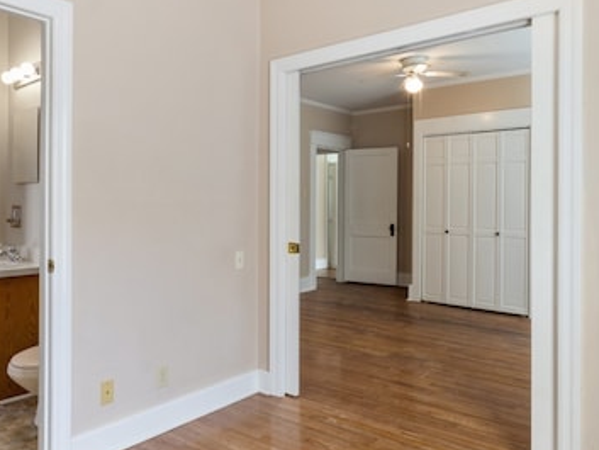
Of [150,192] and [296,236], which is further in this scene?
[296,236]

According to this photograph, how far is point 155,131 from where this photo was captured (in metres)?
2.62

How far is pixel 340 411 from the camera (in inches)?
123

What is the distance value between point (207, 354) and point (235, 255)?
0.61 metres

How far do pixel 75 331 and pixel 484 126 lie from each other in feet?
17.2

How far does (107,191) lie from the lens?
239cm

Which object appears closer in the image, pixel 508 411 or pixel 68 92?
pixel 68 92

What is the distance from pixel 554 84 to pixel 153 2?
6.30ft

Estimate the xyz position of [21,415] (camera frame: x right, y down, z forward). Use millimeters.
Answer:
(-1608, 1097, 2838)

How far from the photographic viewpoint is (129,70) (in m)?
2.47

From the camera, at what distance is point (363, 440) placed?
276 cm

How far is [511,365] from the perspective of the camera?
4.15 meters

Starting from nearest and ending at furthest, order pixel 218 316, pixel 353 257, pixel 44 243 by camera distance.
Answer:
pixel 44 243, pixel 218 316, pixel 353 257

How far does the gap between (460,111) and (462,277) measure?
1945mm

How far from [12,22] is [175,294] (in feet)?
7.99

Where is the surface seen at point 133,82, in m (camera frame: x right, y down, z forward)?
(-0.84, -0.72, 2.49)

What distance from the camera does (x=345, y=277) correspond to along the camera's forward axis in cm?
820

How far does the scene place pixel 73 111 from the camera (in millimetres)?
2213

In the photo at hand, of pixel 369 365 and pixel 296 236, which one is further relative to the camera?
pixel 369 365

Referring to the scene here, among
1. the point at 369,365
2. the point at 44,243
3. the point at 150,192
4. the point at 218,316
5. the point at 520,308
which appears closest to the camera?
the point at 44,243

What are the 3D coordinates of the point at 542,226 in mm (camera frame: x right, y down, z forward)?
(1022, 2, 2406)

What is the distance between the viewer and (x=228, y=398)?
3130mm

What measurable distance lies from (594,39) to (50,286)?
8.17ft
